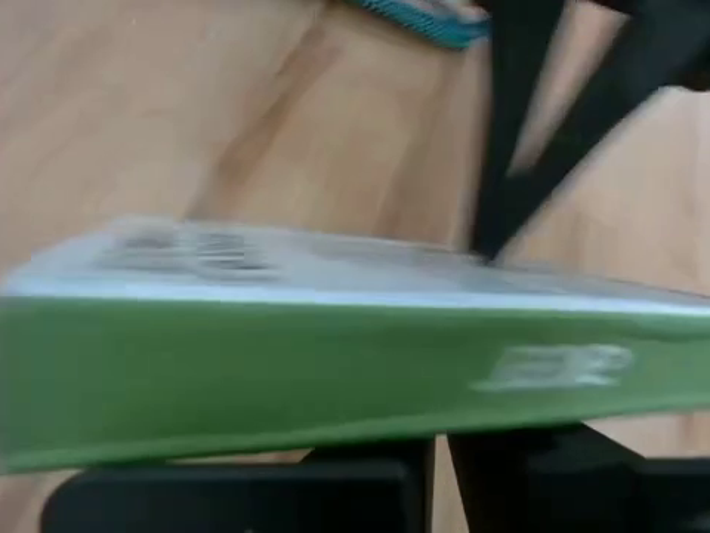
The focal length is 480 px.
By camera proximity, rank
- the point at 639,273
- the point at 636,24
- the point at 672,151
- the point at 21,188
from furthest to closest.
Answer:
1. the point at 672,151
2. the point at 639,273
3. the point at 21,188
4. the point at 636,24

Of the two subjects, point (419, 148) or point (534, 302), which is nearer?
point (534, 302)

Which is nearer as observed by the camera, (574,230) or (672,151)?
(574,230)

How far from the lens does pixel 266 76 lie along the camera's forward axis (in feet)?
0.505

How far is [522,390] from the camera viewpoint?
2.40 inches

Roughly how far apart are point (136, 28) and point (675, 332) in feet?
0.511

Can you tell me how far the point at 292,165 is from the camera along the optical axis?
146 millimetres

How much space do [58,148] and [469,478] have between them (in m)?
0.121

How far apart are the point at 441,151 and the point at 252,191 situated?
71 mm

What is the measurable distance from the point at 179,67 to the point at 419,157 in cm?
7.9

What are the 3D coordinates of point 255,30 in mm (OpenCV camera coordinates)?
(-32, -77, 158)

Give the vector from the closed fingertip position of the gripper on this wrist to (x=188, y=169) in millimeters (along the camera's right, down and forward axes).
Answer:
(-63, -46, 25)

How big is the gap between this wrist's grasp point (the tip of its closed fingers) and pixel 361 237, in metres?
0.049

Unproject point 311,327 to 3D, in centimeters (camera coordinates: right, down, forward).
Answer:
(-0.4, 0.7, 5.1)

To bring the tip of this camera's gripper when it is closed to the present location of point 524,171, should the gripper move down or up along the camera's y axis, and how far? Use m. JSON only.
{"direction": "up", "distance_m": 0.040}

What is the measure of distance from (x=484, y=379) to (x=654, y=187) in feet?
0.662

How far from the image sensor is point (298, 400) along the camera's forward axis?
0.172 ft

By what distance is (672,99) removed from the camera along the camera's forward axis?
0.802ft

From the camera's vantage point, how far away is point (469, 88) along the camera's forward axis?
0.614ft

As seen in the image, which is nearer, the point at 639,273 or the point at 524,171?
the point at 524,171

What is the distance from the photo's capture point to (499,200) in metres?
0.098

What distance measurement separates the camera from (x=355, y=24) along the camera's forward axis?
17.6cm

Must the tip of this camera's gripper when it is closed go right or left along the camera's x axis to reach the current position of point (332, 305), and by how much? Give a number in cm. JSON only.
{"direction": "left", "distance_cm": 2.1}

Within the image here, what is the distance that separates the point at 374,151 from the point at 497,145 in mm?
69

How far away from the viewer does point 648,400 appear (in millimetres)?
70

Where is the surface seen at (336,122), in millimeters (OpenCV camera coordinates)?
(-6, -47, 157)

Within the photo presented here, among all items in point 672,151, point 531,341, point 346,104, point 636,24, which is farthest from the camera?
point 672,151
